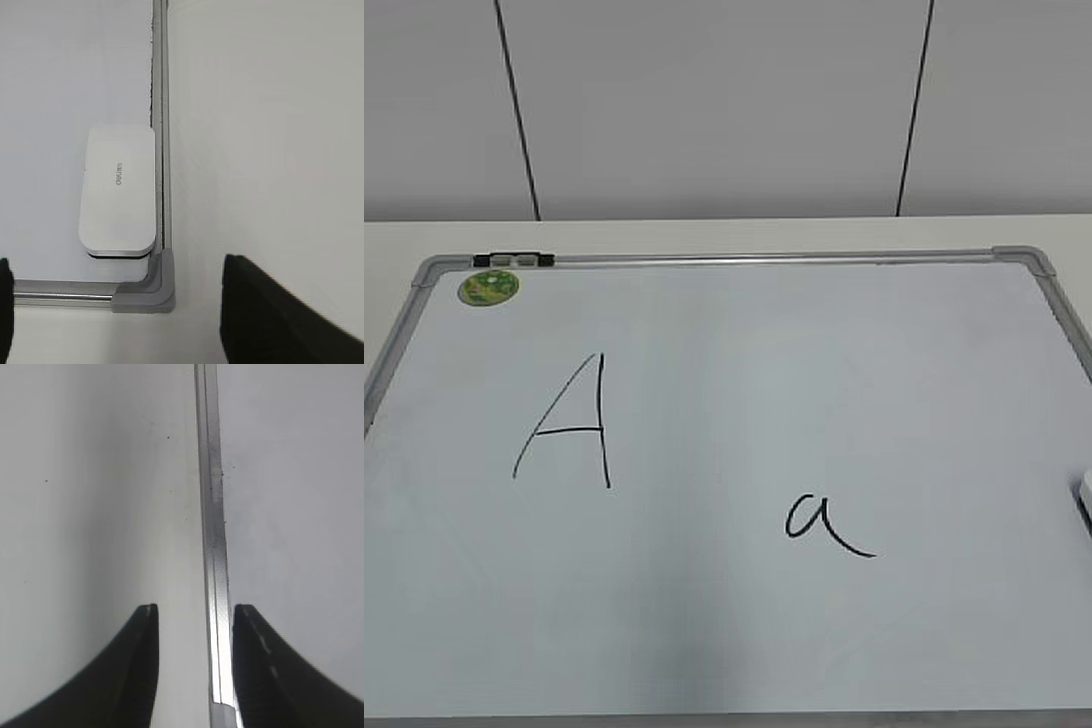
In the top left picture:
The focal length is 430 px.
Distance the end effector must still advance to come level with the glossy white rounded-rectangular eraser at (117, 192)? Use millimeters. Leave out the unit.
262
